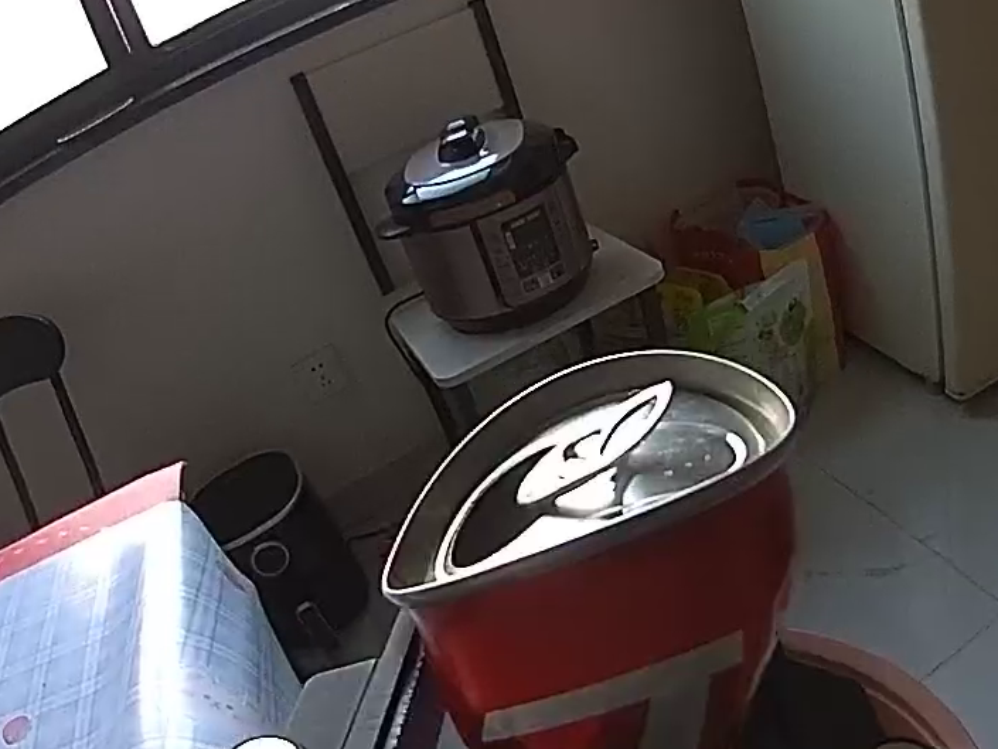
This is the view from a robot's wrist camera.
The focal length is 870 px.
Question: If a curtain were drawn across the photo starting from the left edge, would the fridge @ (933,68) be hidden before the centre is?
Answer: No

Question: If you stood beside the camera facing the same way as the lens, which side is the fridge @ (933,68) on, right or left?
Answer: Right

